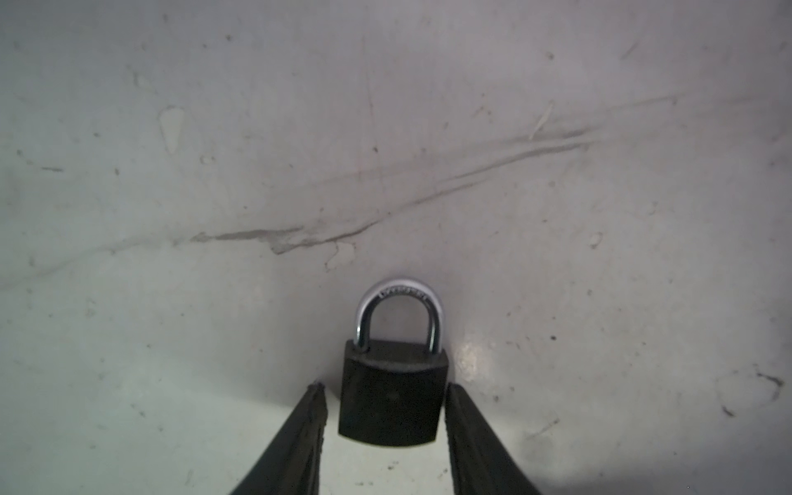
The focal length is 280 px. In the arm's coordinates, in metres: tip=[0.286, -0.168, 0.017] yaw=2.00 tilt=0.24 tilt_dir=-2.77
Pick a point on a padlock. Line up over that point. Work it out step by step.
Padlock: pixel (393, 398)
Going straight down, the gripper lands at: (386, 405)
Offset right in the image ≈ 0.002 m
Offset up in the image ≈ 0.008 m
Image right, in the arm's axes = (cos(yaw), sin(yaw)) = (cos(2.00), sin(2.00)) = (-0.416, 0.909)
Image up, in the arm's axes = (-sin(yaw), cos(yaw)) = (-0.909, -0.416)
Move = offset right · image right + offset up · image up = 0.002 · (-0.416, 0.909) + 0.008 · (-0.909, -0.416) = (-0.008, -0.002) m
New position = tip + move = (0.286, -0.168) + (-0.008, -0.002) = (0.278, -0.170) m
Distance to move = √((-0.008)² + (-0.002)²) = 0.008 m
Already lined up (within 0.02 m)? 0.008 < 0.02, so yes
